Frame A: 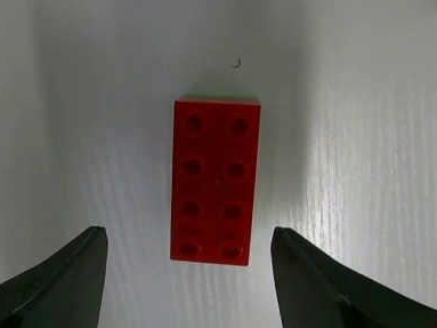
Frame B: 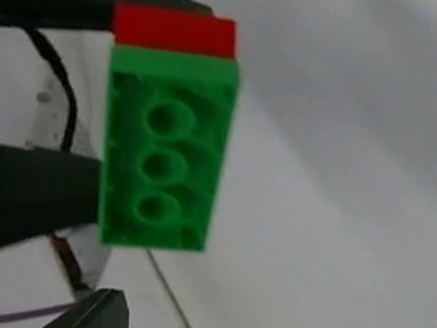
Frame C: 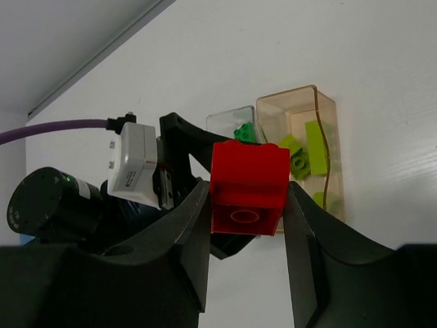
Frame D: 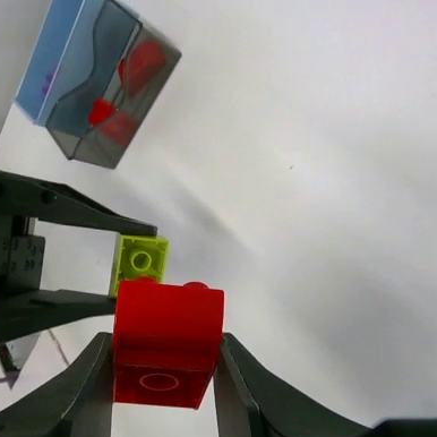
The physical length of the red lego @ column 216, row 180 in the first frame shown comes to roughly 6.4 centimeters.
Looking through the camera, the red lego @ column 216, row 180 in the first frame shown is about 16.9 centimeters away.
